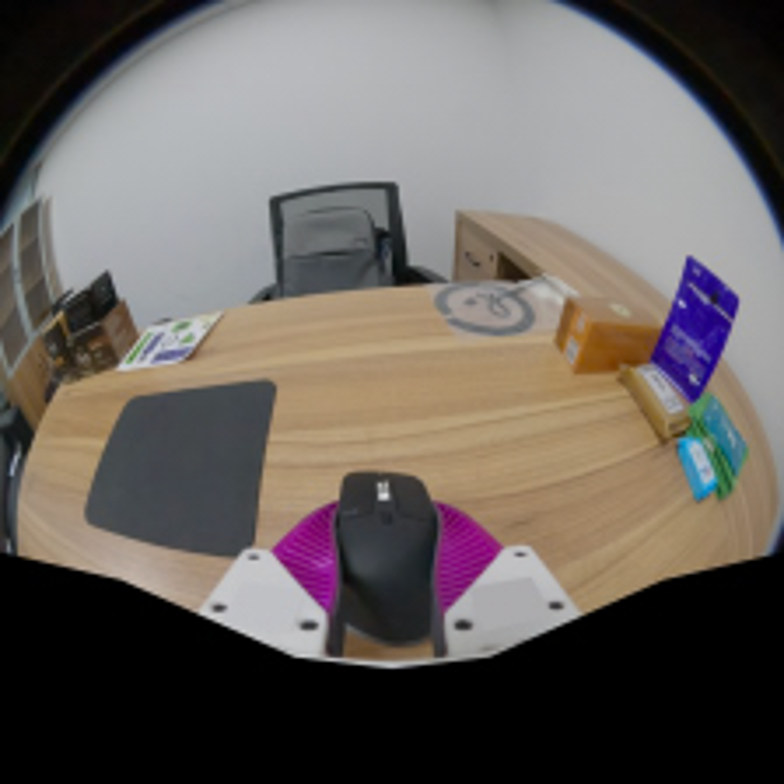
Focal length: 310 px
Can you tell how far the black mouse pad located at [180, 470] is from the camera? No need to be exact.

Estimated at 10 inches.

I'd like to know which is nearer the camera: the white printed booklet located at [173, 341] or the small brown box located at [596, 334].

It's the small brown box.

